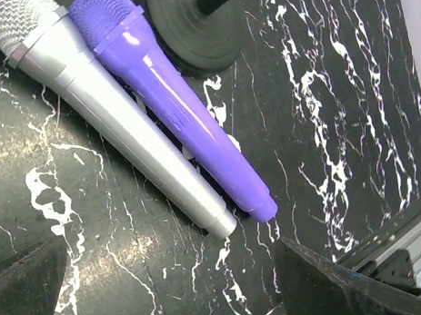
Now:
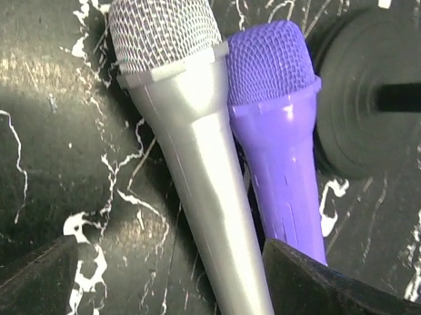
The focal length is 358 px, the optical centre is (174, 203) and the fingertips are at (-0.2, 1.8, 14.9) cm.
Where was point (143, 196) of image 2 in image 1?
[71, 141]
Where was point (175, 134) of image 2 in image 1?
[63, 78]
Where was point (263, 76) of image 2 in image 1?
[99, 19]
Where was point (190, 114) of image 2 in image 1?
[65, 60]
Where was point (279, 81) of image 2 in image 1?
[110, 16]
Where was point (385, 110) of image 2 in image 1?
[210, 12]
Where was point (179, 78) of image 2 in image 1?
[43, 39]
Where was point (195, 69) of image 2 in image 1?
[51, 29]
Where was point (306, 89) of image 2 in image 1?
[131, 14]
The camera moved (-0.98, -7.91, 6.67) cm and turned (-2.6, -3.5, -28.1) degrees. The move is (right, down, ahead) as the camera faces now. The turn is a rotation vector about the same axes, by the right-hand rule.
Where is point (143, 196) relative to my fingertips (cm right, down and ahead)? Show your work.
Match in image 1: (71, 141)
Lens distortion: small
With the camera's turn undone = (71, 141) rotated by (2.6, 3.5, 28.1) degrees = (137, 90)
Parallax in y = 90 - 196 = -106 px
Pixels from centre = 90 - 203 = -113 px
Depth = (focal length · move down - pixels from centre · move ahead) / parallax = (358 · (-7.91) - (-113) · 6.67) / (-106) = (-2831.78 - (-753.71)) / (-106) = -2078.07 / (-106) = 19.6 cm
Right of the camera = (x - centre x) · depth / focal length = (143 - 174) · 19.6 / 358 = -1.7 cm
Down from the camera = (y - centre y) · depth / focal length = (196 - 203) · 19.6 / 358 = -0.4 cm
From the fingertips = (right, down, depth) - fingertips = (-1.7, -0.4, 19.6) - (-0.2, 1.8, 14.9) = (-1.5, -2.2, 4.7) cm
Between the fingers? no
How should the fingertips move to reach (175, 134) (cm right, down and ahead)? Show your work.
Match in image 1: (63, 78)
Lens distortion: small
With the camera's turn undone = (63, 78) rotated by (2.6, 3.5, 28.1) degrees = (160, 29)
Parallax in y = 29 - 134 = -105 px
Pixels from centre = 29 - 203 = -174 px
Depth = (focal length · move down - pixels from centre · move ahead) / parallax = (358 · (-7.91) - (-174) · 6.67) / (-105) = (-2831.78 - (-1160.58)) / (-105) = -1671.2 / (-105) = 15.9 cm
Right of the camera = (x - centre x) · depth / focal length = (175 - 174) · 15.9 / 358 = 0.0 cm
Down from the camera = (y - centre y) · depth / focal length = (134 - 203) · 15.9 / 358 = -3.1 cm
From the fingertips = (right, down, depth) - fingertips = (0.0, -3.1, 15.9) - (-0.2, 1.8, 14.9) = (0.2, -4.9, 1.0) cm
Between the fingers? no
